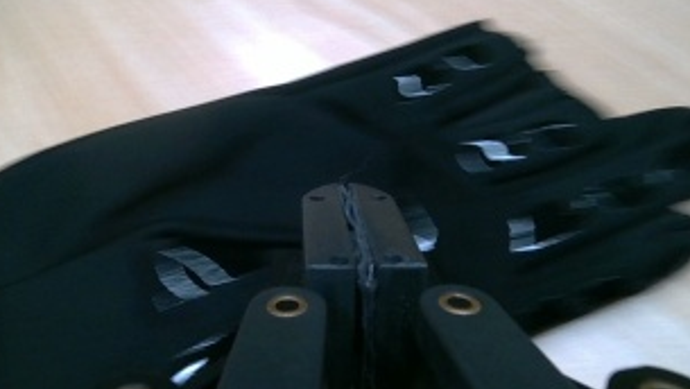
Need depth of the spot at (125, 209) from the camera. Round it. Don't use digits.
fourteen centimetres
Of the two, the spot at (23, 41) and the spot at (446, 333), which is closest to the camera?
the spot at (446, 333)
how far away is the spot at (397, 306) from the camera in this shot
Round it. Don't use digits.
seven centimetres
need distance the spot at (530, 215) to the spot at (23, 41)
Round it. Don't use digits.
nineteen centimetres
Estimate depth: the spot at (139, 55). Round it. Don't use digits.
eighteen centimetres
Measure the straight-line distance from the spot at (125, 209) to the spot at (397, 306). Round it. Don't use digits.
ten centimetres
